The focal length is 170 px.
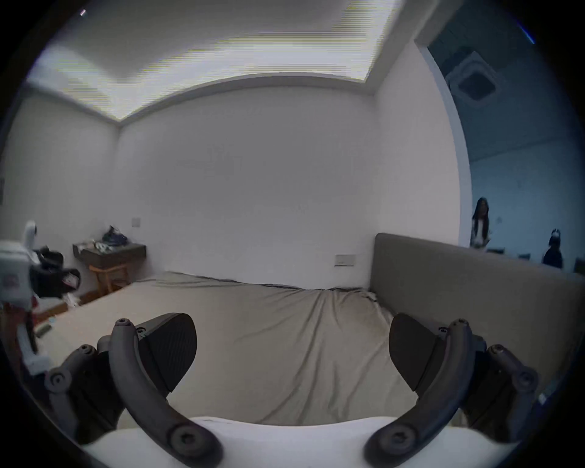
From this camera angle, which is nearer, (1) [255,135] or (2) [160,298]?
(2) [160,298]

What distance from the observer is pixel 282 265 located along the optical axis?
4.645 ft

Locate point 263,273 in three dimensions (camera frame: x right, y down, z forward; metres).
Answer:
(-0.244, 0.325, 1.426)

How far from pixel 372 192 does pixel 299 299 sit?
1.044 metres

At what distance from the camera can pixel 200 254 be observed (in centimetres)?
142.8

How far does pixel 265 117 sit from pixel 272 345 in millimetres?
1672

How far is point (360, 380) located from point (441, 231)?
0.769m

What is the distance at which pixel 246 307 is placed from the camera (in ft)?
3.336

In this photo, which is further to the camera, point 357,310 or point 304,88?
point 304,88

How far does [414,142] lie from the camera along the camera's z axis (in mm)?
820

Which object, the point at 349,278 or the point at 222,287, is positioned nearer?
the point at 222,287

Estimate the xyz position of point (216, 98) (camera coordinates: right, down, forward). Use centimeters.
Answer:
(-76.5, -137.9, 129.2)

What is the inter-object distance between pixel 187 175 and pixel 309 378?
1.734 metres

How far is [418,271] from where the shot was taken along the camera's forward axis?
2.410 ft

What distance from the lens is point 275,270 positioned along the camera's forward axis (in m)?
1.421

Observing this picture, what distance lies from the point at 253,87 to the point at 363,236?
5.758 feet

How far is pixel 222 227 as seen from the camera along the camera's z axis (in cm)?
140.1

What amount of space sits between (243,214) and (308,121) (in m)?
0.990

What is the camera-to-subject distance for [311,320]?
3.015 ft

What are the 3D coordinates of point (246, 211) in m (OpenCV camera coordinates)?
(-0.375, -0.189, 1.384)

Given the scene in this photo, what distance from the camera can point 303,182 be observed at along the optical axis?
1.353 metres
